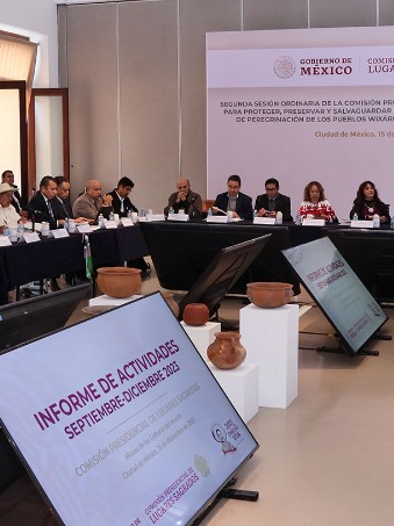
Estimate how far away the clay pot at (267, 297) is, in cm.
454.7
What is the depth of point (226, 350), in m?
4.027
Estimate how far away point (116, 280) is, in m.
4.477
